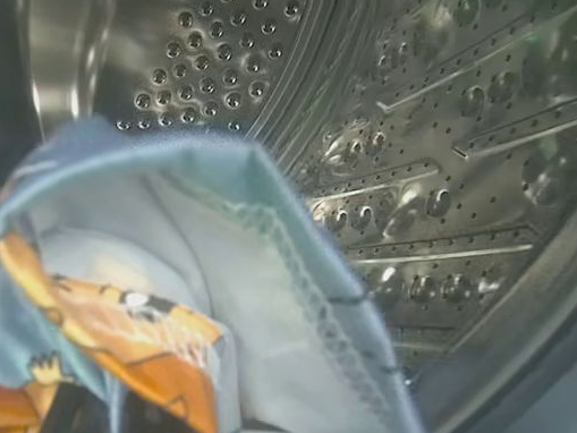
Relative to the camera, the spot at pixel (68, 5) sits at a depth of 29.5 cm.
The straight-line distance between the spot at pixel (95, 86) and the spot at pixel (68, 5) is 4.6 cm.
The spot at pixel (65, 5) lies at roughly 29.4 cm from the camera.
